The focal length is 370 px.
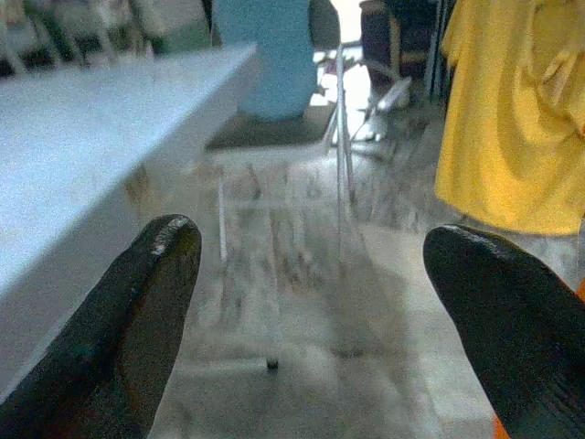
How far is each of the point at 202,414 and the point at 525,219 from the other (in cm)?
94.4

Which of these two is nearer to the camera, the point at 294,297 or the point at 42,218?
the point at 42,218

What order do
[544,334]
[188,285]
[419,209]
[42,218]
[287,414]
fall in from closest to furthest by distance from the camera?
[544,334]
[188,285]
[42,218]
[287,414]
[419,209]

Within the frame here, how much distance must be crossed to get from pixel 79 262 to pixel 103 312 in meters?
0.23

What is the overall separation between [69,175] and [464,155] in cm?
96.5

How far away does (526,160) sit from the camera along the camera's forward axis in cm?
91.4

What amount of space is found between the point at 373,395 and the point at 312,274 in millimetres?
388

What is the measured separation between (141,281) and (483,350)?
0.239ft

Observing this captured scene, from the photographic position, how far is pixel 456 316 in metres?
0.09

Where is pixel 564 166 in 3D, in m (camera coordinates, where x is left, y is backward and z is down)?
(-0.640, -0.868, -0.130)

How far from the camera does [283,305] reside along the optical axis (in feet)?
3.40

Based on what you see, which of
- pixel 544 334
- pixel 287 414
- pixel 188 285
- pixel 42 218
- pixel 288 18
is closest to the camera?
pixel 544 334

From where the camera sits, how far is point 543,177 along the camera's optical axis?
90.1 cm

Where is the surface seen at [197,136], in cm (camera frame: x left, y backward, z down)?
(10.8, -40.7, -9.3)

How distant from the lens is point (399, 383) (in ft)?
2.74

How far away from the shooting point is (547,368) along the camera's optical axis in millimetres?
62

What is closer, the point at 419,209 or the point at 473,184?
the point at 473,184

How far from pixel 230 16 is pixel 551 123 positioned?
34.52 inches

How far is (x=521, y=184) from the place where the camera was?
3.100ft

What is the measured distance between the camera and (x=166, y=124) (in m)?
0.37

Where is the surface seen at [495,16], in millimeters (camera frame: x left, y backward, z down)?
(-468, -850, -477)

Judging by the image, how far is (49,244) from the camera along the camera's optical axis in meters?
0.25

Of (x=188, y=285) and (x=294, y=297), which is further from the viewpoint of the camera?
(x=294, y=297)
